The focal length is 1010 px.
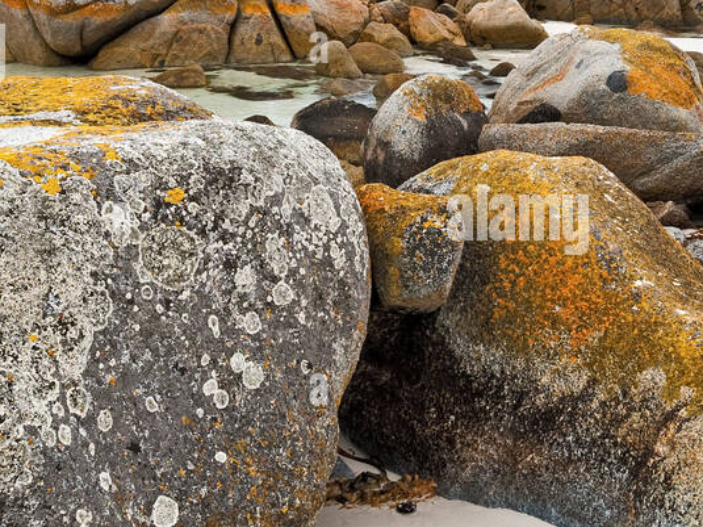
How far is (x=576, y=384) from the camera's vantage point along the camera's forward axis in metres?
3.45

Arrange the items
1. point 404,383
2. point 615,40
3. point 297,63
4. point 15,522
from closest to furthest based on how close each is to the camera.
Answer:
point 15,522
point 404,383
point 615,40
point 297,63

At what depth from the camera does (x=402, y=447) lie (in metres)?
3.86

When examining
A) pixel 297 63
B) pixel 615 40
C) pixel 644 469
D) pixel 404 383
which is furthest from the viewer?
pixel 297 63

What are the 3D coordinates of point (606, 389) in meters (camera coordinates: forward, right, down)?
(3.38, 0.87, 0.43)

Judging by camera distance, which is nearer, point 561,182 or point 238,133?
point 238,133

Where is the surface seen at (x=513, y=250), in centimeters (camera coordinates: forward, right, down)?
(372, 60, -5)

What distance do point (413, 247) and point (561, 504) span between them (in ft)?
3.40

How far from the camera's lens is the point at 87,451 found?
2.64 m

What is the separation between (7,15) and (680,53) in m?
13.2

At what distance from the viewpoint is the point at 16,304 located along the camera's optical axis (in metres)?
2.68

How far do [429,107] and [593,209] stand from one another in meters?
4.49

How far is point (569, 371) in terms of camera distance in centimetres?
348

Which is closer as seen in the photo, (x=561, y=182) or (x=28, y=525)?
(x=28, y=525)

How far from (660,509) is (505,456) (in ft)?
2.22

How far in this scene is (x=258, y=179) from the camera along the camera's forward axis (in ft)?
10.2

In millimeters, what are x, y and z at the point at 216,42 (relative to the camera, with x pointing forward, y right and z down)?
(19297, -2414, -4056)

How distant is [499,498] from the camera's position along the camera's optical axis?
11.8ft

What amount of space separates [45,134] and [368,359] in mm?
1444

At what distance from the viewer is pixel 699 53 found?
19960mm

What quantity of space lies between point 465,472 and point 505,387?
0.35m

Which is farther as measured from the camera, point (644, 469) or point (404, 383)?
point (404, 383)

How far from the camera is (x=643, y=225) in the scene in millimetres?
4022
